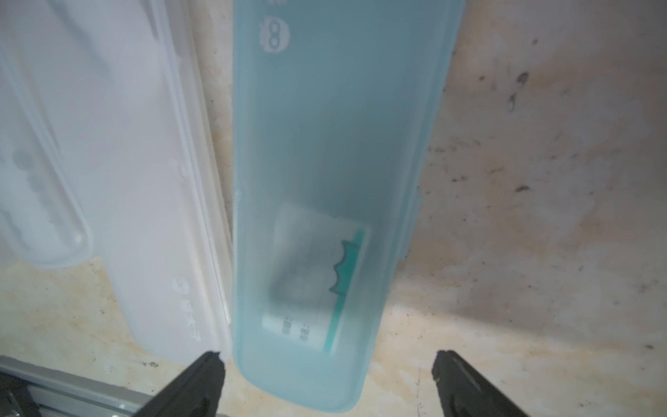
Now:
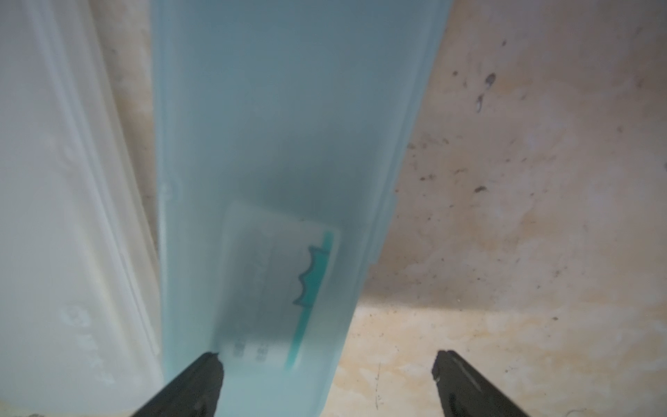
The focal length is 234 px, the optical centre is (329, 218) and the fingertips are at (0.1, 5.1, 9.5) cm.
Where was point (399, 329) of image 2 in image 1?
[439, 334]
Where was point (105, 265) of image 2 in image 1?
[199, 249]
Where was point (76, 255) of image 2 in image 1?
[183, 241]
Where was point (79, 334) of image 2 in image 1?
[182, 299]
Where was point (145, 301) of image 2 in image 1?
[222, 279]
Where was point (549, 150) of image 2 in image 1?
[608, 144]
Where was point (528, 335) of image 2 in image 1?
[609, 363]
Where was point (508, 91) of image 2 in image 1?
[545, 87]
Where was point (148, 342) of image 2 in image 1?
[223, 312]
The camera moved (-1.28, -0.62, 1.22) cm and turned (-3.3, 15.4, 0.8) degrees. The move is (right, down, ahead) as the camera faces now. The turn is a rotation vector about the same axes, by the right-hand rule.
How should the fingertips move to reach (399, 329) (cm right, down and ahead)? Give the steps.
Match in image 1: (439, 334)
Lens distortion: small
Without the rotation = (439, 334) rotated by (3.3, -15.4, -0.8) degrees = (369, 308)
Disparity in x = 369 − 399 = -30 px
Pixels from centre = 369 − 329 = 40 px
Depth = (focal length × move right − pixels from centre × move ahead) / disparity = (234 × (-1.28) − 40 × 1.22) / (-30) = (-299.52 − 48.8) / (-30) = -348.32 / (-30) = 11.6 cm
Right of the camera ≈ 3.5 cm
Down from the camera ≈ 5.2 cm
Offset = (right, down, depth) − fingertips = (3.5, 5.2, 11.6) − (0.1, 5.1, 9.5) = (3.4, 0.1, 2.1) cm
Would closing now pinch that exact spot? no
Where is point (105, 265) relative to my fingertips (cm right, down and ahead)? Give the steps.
Match in image 1: (199, 249)
Lens distortion: small
Without the rotation = (199, 249) rotated by (3.3, -15.4, -0.8) degrees = (101, 243)
Disparity in y = 243 − 265 = -22 px
Pixels from centre = 243 − 218 = 25 px
Depth = (focal length × move down − pixels from centre × move ahead) / disparity = (234 × (-0.62) − 25 × 1.22) / (-22) = (-145.08 − 30.5) / (-22) = -175.58 / (-22) = 8.0 cm
Right of the camera = (x − centre x) × depth / focal length = (105 − 329) × 8.0 / 234 = -7.7 cm
Down from the camera = (y − centre y) × depth / focal length = (265 − 218) × 8.0 / 234 = 1.6 cm
Offset = (right, down, depth) − fingertips = (-7.7, 1.6, 8.0) − (0.1, 5.1, 9.5) = (-7.8, -3.5, -1.5) cm
Would closing now pinch that exact spot? no
